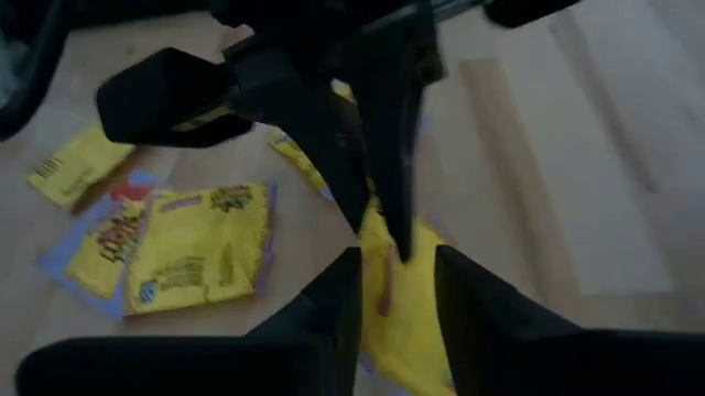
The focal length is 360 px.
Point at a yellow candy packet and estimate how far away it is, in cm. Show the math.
Position in the image: (202, 257)
Opposite edges: (137, 255), (270, 239)
Apparent size = √((270 − 137)² + (255 − 239)²) = 134 px
True size ≈ 7.0 cm
Depth = focal length × true size / apparent size = 360 × 7.0 / 134 = 18.8 cm
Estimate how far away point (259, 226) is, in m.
0.197
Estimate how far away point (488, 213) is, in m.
0.191
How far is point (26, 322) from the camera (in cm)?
19.7
